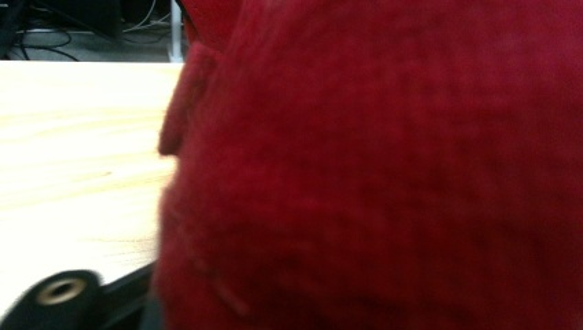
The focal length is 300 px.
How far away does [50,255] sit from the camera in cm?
19.1

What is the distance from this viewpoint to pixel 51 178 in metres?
0.228

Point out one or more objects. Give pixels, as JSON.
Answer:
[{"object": "cloth", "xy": [385, 179]}]

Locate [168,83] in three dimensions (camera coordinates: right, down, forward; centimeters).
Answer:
(-14.8, -9.9, 35.1)

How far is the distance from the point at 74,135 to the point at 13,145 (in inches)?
1.63

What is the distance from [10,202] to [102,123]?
0.331 feet

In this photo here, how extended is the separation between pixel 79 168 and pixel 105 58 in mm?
1480

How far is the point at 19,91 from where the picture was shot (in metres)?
0.281

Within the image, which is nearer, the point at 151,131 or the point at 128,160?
the point at 128,160

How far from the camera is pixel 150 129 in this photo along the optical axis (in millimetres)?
290

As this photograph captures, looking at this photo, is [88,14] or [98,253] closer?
[98,253]

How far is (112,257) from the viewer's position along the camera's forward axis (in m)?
0.200

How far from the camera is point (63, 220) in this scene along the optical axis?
0.208 meters

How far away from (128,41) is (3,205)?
167.4 centimetres

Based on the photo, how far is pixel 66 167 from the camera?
238 millimetres

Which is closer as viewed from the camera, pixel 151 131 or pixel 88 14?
pixel 151 131

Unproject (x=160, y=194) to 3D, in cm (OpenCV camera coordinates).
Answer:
(-10.8, 2.3, 24.1)

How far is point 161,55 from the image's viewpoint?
1.558 m
